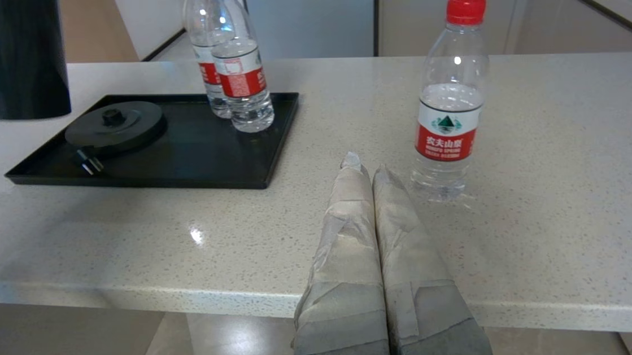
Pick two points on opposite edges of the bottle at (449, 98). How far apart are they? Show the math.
True span ~ 5.8 cm
Opposite edges: (420, 95), (483, 103)
Span in pixels = sqrt((483 - 420)**2 + (103 - 95)**2) = 64 px
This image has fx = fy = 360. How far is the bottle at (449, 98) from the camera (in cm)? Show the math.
Distance from the camera = focal length * true span / span in pixels = 360 * 5.8 / 64 = 32.6 cm
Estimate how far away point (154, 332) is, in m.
1.271
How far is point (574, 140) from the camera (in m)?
0.494
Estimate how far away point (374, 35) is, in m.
1.704
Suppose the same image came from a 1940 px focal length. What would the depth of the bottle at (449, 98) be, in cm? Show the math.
Distance from the camera = focal length * true span / span in pixels = 1940 * 5.8 / 64 = 175.8 cm
